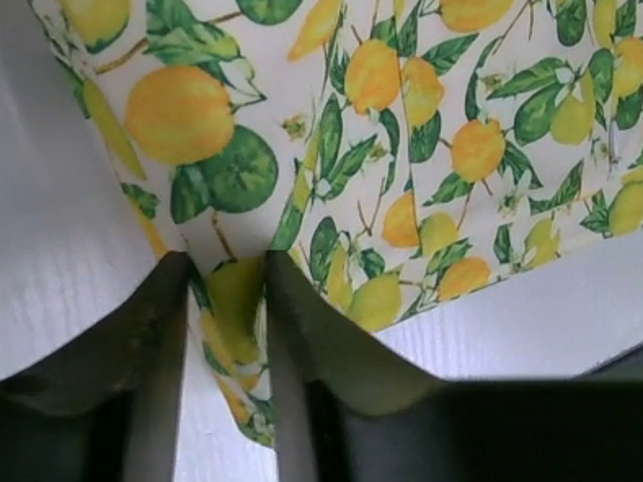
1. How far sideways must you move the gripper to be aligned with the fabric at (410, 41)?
right: 5.1 centimetres
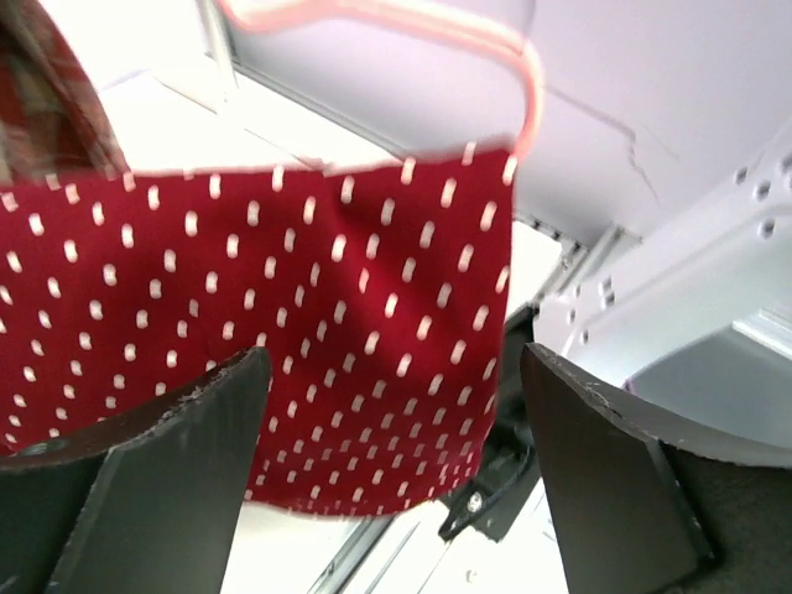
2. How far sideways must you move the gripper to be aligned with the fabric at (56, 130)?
left: 25.2 centimetres
